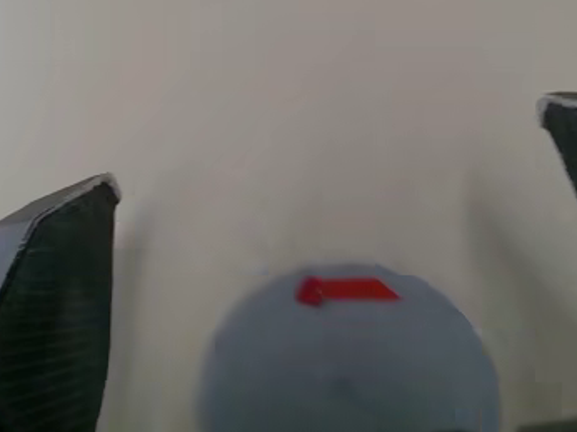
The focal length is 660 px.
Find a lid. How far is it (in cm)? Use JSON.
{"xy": [351, 386], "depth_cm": 8.7}
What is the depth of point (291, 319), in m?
0.094
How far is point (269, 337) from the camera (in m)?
0.093
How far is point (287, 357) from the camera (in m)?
0.091
